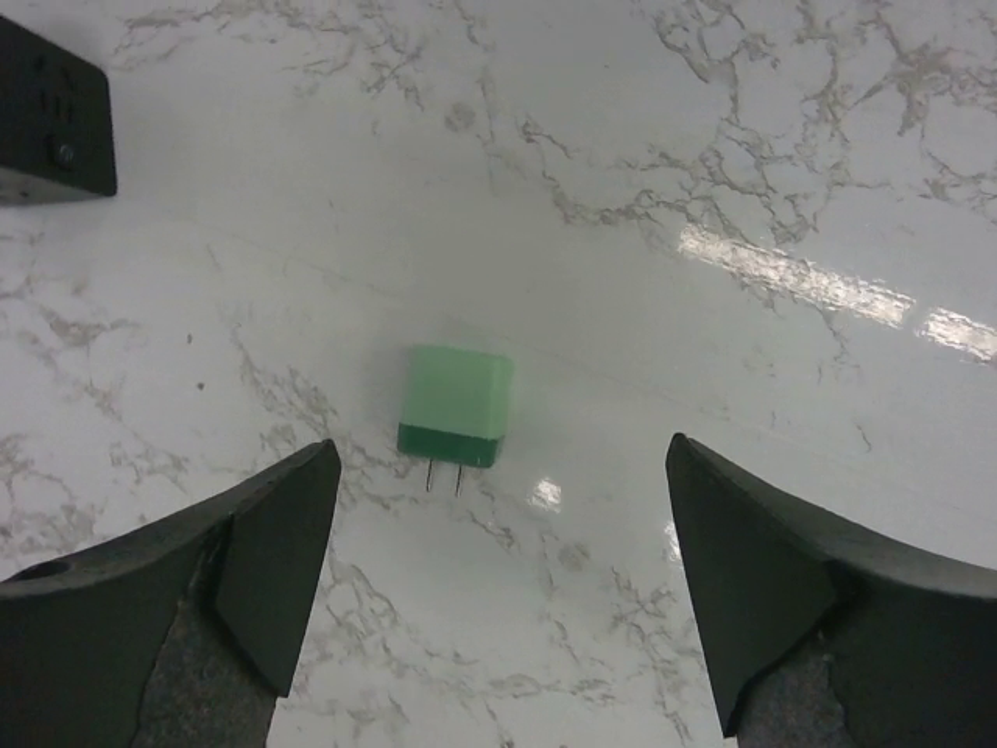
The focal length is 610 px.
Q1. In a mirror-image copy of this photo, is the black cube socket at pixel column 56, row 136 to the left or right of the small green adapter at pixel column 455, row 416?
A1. Right.

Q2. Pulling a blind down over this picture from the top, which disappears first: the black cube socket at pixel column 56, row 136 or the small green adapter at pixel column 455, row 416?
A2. The black cube socket.

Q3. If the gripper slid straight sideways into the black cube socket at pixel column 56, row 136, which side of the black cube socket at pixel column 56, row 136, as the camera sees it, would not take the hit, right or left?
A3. Left.

